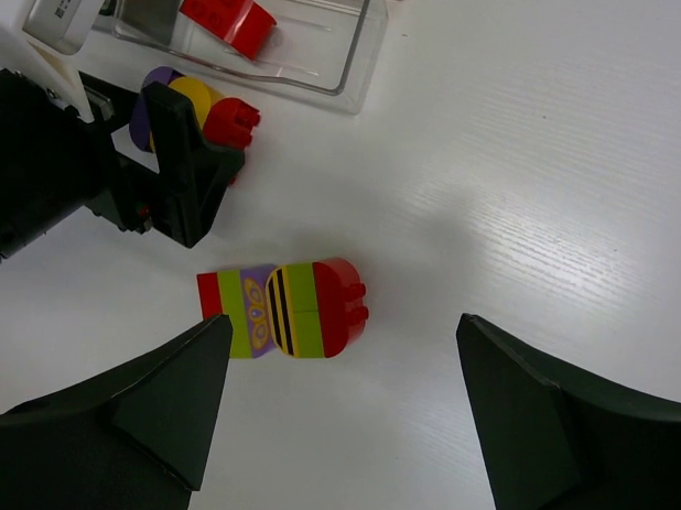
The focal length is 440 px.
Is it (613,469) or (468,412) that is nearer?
(613,469)

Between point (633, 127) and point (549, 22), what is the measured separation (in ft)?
0.283

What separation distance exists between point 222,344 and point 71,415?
0.073 m

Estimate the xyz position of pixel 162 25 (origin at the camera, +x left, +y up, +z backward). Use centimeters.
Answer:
(13.7, 17.6, -33.6)

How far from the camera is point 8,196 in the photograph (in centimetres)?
19.3

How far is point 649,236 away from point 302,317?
231mm

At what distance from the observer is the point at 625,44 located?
267 millimetres

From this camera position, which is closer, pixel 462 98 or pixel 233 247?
pixel 462 98

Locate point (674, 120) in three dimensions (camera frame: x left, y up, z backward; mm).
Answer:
(-209, 84, -264)

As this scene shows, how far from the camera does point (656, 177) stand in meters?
0.268

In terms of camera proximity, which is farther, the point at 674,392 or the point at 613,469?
the point at 674,392

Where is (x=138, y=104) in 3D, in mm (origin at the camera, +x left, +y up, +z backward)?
(147, 110, -318)

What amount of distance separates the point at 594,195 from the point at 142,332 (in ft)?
1.182

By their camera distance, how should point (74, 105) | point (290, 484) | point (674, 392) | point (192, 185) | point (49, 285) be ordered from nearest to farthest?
point (74, 105) → point (192, 185) → point (674, 392) → point (290, 484) → point (49, 285)

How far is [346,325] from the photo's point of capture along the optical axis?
0.901 ft

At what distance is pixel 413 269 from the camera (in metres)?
0.309

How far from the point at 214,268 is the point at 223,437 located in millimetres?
141

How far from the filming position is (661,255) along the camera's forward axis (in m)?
0.271

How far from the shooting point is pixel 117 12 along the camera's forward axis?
0.923ft

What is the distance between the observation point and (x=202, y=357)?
0.119m

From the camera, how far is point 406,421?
1.047 feet

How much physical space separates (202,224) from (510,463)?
23.0 centimetres

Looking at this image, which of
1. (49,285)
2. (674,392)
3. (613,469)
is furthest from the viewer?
(49,285)
